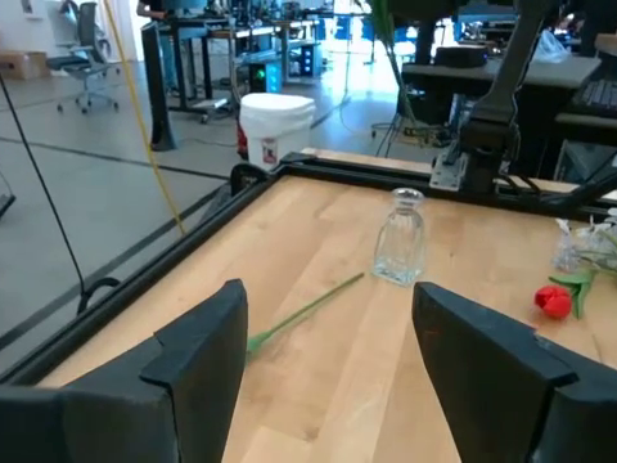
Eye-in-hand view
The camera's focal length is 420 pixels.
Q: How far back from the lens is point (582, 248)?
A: 56.0 centimeters
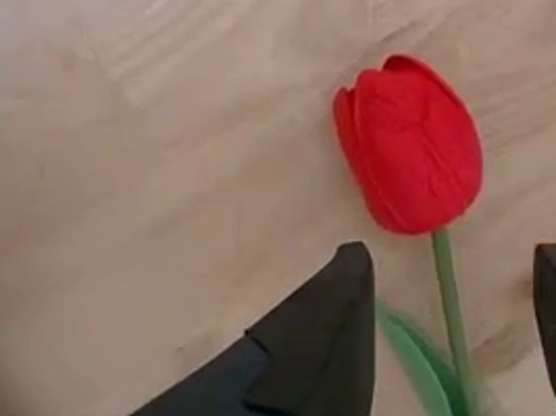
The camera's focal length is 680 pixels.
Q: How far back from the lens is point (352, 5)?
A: 19.7 centimeters
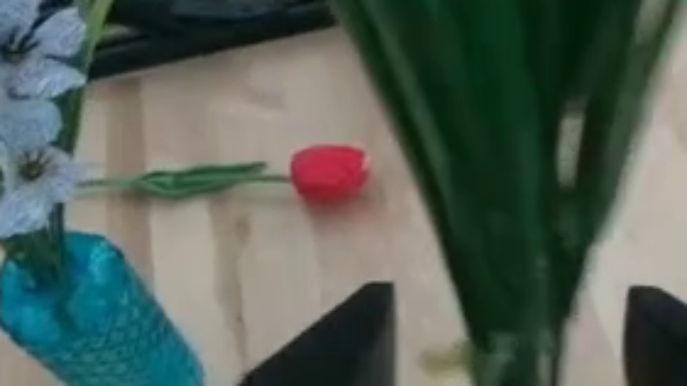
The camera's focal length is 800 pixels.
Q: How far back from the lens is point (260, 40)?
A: 56.9 centimeters
